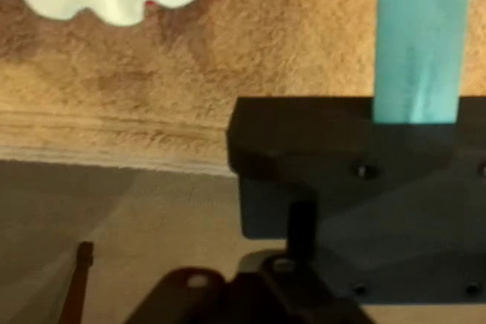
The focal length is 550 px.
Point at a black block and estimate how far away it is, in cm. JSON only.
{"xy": [424, 194], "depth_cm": 13.2}
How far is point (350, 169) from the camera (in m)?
0.129
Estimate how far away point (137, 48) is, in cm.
25.6
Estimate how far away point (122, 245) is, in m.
1.211
